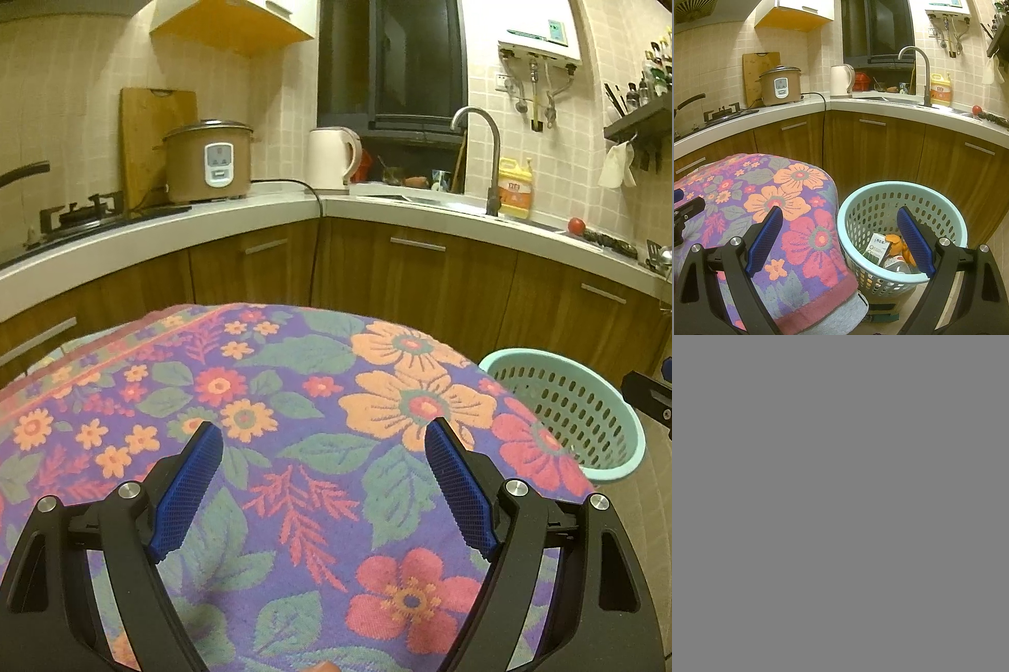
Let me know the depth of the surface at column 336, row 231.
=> 84.9 centimeters
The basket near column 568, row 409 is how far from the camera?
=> 42.0 centimeters
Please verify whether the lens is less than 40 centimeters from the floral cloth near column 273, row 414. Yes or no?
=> yes
